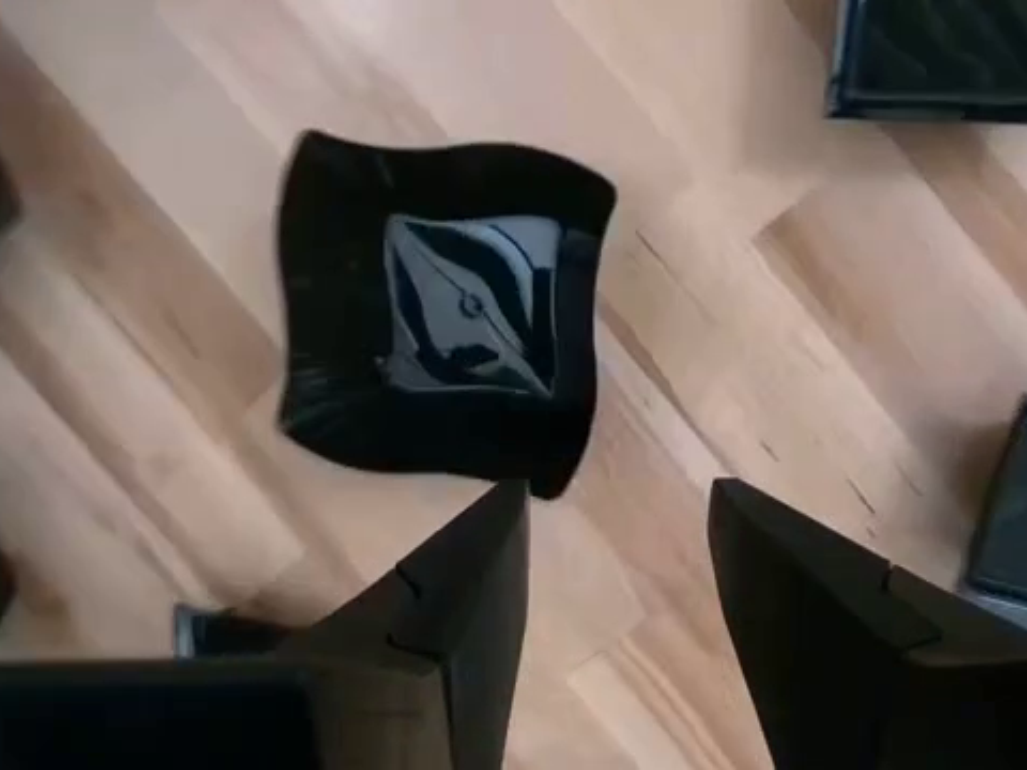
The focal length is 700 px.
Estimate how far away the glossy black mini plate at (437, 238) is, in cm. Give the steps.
True size ≈ 10.1 cm
Edges: (421, 472), (452, 148)
Apparent size = √((452 - 421)² + (472 - 148)²) = 325 px
Depth = focal length × true size / apparent size = 700 × 10.1 / 325 = 21.8 cm
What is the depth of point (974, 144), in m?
0.178
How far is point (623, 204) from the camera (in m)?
0.198
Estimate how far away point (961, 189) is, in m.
0.180
